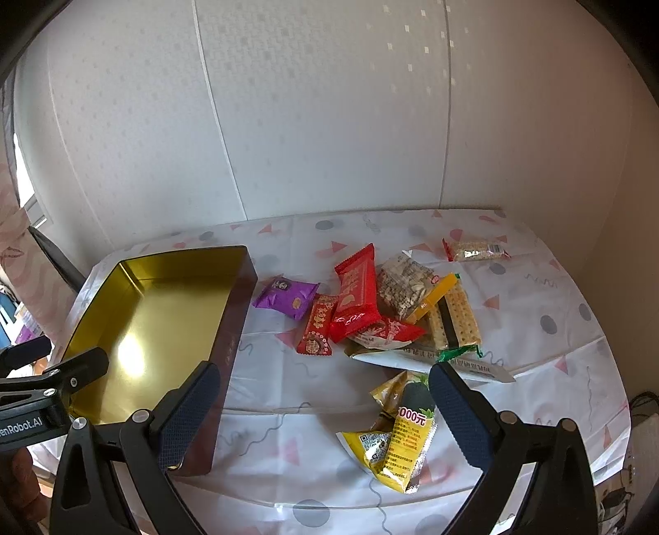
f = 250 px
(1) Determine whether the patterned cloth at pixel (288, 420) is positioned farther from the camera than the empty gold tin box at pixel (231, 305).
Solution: No
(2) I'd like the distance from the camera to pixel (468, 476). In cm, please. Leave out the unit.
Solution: 14.5
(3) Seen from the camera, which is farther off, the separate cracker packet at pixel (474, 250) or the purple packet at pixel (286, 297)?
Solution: separate cracker packet
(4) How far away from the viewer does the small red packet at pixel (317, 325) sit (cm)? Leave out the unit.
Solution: 26.2
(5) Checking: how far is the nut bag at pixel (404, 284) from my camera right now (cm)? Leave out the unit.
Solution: 25.4
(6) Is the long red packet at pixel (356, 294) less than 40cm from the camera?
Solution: Yes
